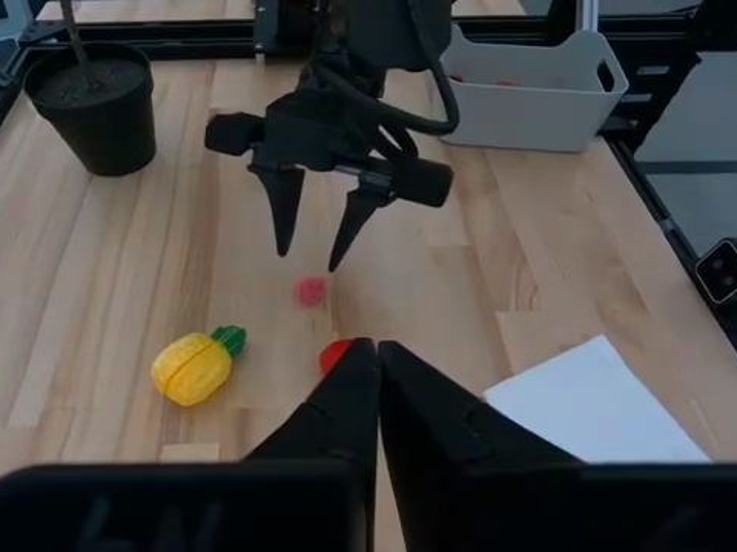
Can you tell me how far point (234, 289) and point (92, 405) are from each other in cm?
14.9

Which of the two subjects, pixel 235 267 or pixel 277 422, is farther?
pixel 235 267

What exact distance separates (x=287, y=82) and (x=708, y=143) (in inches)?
79.13

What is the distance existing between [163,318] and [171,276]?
46 millimetres

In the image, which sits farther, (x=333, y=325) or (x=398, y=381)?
(x=333, y=325)

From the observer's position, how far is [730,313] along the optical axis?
45.8 centimetres

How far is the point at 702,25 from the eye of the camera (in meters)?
0.760

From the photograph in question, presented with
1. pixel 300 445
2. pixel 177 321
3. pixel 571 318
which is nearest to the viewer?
pixel 300 445

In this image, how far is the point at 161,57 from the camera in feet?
2.221

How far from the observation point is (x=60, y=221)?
48.0 centimetres

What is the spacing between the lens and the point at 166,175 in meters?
0.532

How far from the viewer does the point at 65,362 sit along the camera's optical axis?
1.269 ft

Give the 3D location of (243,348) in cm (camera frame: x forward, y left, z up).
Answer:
(40.8, 10.5, -6.1)

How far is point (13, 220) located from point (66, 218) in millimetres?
55

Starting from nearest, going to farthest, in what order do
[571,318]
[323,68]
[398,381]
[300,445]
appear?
[300,445] → [398,381] → [323,68] → [571,318]

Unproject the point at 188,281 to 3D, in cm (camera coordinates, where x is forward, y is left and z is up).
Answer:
(44.7, 16.6, -0.5)

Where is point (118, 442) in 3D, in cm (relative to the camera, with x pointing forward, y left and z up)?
(35.2, 18.5, -12.3)

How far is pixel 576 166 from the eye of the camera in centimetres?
59.2

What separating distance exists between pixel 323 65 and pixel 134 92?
9.18 inches

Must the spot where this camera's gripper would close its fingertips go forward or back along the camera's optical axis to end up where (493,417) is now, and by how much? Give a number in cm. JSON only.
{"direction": "back", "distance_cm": 3.8}

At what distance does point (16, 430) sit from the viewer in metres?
0.350

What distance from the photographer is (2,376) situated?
37.4 centimetres

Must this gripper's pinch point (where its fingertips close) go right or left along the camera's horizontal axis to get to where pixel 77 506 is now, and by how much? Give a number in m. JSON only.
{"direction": "left", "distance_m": 0.022}

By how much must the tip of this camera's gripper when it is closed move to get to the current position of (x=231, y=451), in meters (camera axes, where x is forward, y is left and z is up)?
(0.246, 0.102, -0.109)

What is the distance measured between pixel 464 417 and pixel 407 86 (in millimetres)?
665

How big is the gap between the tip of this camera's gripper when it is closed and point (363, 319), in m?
0.327
